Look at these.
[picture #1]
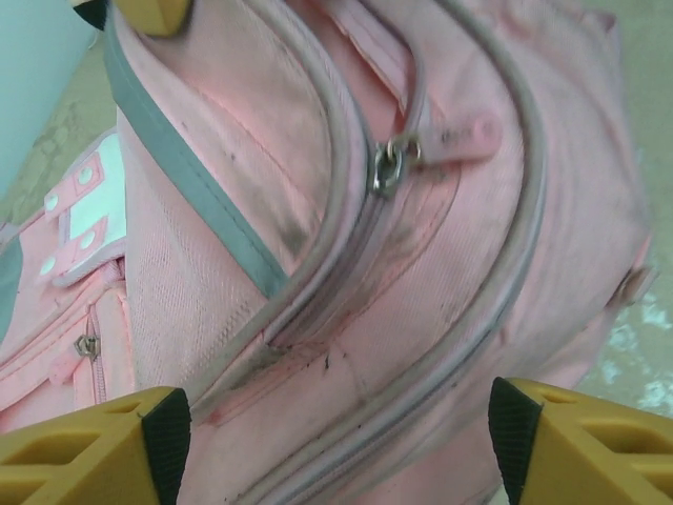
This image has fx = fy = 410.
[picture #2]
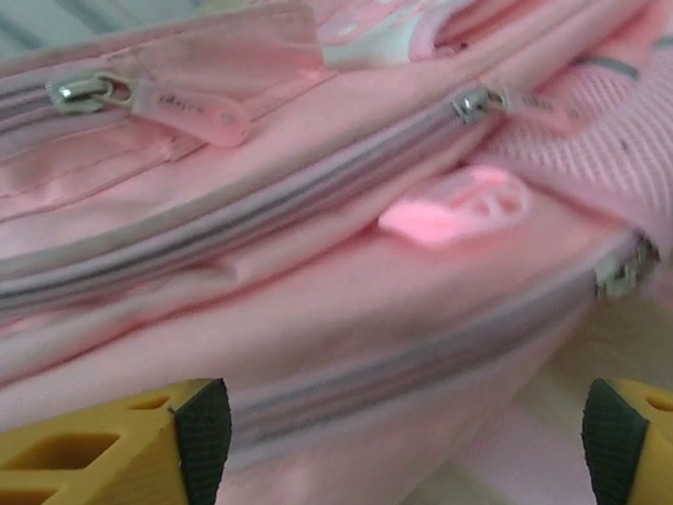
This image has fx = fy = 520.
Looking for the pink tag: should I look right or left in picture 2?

Right

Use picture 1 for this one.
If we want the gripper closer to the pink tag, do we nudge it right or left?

Left

